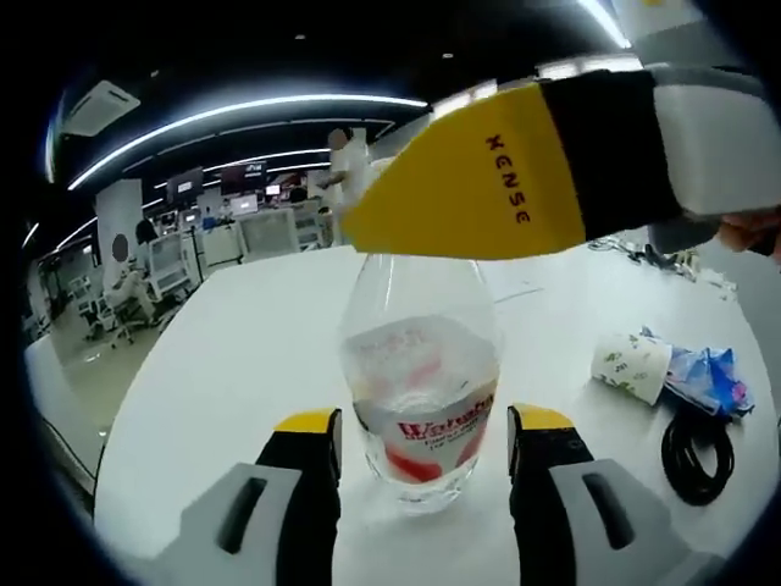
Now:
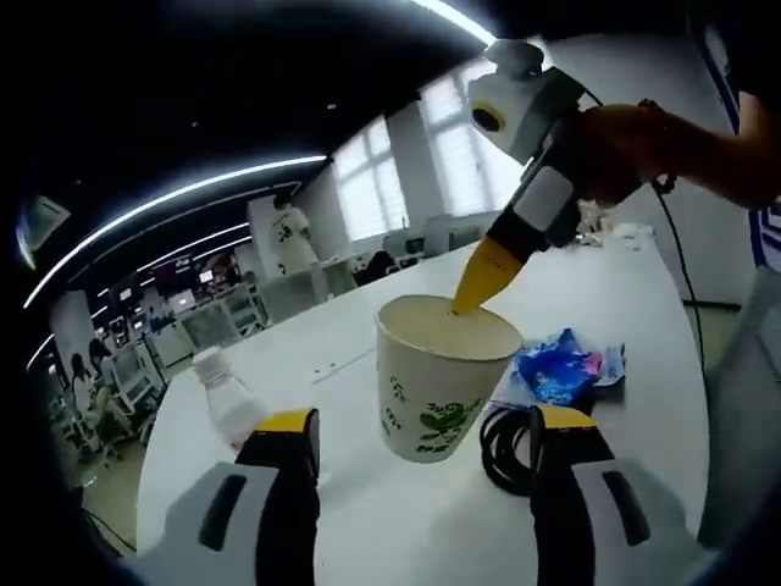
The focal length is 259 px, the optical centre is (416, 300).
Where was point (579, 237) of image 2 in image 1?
[676, 265]
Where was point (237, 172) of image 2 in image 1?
[330, 96]
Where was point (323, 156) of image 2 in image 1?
[424, 103]
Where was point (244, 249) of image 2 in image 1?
[318, 174]
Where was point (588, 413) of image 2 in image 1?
[723, 434]
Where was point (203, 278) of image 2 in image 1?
[269, 191]
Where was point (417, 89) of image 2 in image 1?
[536, 66]
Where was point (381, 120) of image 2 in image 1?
[492, 84]
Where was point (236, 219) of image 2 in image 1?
[318, 142]
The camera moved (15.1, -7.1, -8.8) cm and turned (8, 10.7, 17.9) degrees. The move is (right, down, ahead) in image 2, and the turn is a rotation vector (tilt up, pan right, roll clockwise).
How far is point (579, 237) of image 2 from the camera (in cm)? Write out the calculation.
Same point in image 1: (676, 265)
Lens distortion: too large to triangulate
Estimated depth ≈ 100.0 cm
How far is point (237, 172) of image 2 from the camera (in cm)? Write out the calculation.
Same point in image 1: (330, 96)
Lens distortion: too large to triangulate
Estimated depth ≈ 291.2 cm
